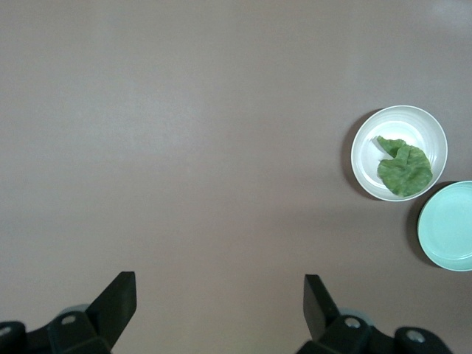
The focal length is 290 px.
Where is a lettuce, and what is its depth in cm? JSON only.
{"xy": [405, 168], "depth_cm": 59.9}
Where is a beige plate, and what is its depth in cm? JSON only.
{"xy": [402, 122], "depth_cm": 59.4}
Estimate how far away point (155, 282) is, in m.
0.649
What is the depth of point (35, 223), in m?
0.634
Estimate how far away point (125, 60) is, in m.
0.590
